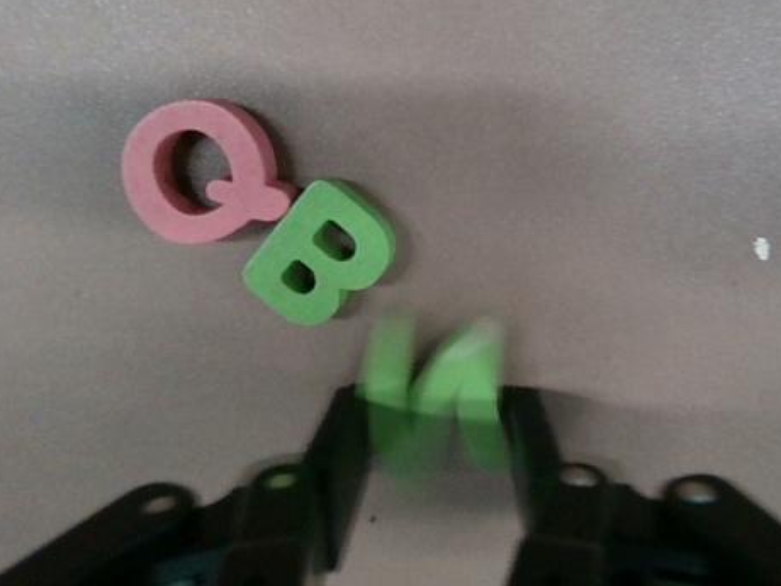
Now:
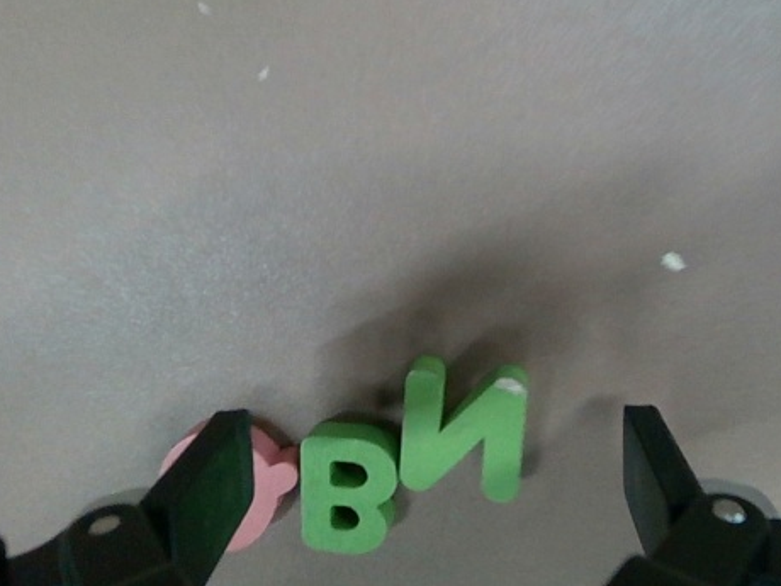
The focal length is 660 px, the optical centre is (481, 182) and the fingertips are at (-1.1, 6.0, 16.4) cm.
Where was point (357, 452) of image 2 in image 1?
[361, 227]
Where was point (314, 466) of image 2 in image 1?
[308, 212]
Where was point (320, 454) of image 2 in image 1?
[322, 204]
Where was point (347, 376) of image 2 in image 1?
[394, 152]
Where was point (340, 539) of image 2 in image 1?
[280, 295]
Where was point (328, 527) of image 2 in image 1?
[277, 276]
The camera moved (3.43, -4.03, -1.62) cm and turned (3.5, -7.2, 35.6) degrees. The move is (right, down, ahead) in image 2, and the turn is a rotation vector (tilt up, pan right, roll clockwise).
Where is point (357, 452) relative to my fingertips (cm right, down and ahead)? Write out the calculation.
Same point in image 1: (361, 227)
Lens distortion: small
With the camera's turn undone = (361, 227) rotated by (-3.5, 7.2, -35.6) degrees = (500, 301)
Shift in y = 301 - 452 = -151 px
Pixels from centre = 301 - 182 = 119 px
Depth = (focal length * move down - pixels from centre * move ahead) / shift = (660 * (-4.03) - 119 * (-1.62)) / (-151) = (-2659.8 - (-192.78)) / (-151) = -2467.02 / (-151) = 16.3 cm
Right of the camera = (x - centre x) * depth / focal length = (357 - 481) * 16.3 / 660 = -3.1 cm
Down from the camera = (y - centre y) * depth / focal length = (452 - 182) * 16.3 / 660 = 6.7 cm
Offset = (right, down, depth) - fingertips = (-3.1, 6.7, 16.3) - (-1.1, 6.0, 16.4) = (-2.0, 0.7, -0.1) cm
Between the fingers? maybe
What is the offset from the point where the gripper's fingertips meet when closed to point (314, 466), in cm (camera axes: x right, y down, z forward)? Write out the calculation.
Same point in image 1: (308, 212)
Lens distortion: small
With the camera's turn undone = (308, 212) rotated by (-3.5, 7.2, -35.6) degrees = (449, 318)
Shift in y = 318 - 466 = -148 px
Pixels from centre = 318 - 182 = 136 px
Depth = (focal length * move down - pixels from centre * move ahead) / shift = (660 * (-4.03) - 136 * (-1.62)) / (-148) = (-2659.8 - (-220.32)) / (-148) = -2439.48 / (-148) = 16.5 cm
Right of the camera = (x - centre x) * depth / focal length = (314 - 481) * 16.5 / 660 = -4.2 cm
Down from the camera = (y - centre y) * depth / focal length = (466 - 182) * 16.5 / 660 = 7.1 cm
Offset = (right, down, depth) - fingertips = (-4.2, 7.1, 16.5) - (-1.1, 6.0, 16.4) = (-3.1, 1.1, 0.1) cm
Between the fingers? maybe
